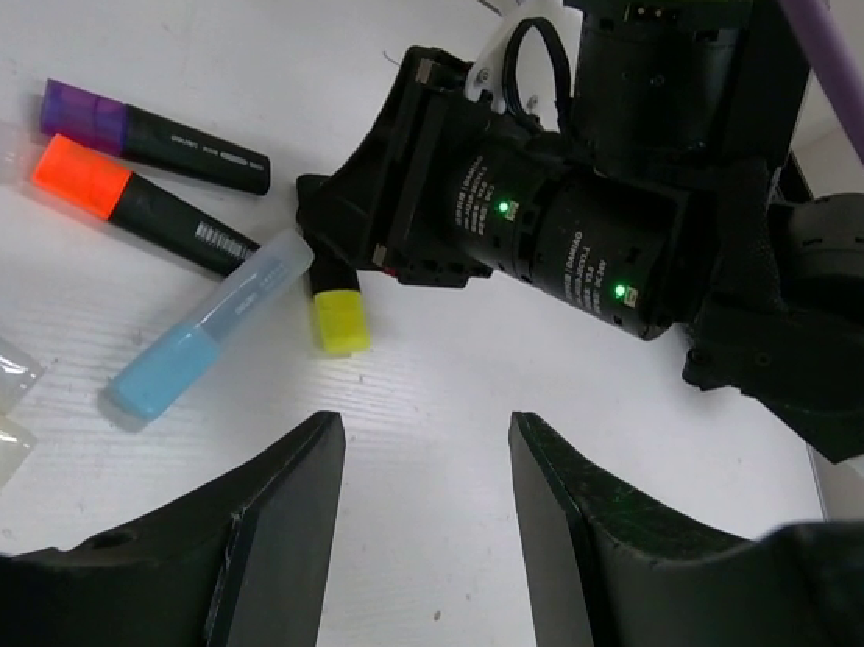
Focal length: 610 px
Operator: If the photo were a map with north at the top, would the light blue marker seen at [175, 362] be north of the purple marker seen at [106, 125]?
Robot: no
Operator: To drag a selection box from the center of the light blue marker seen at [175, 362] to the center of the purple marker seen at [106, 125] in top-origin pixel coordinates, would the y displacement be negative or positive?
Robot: negative
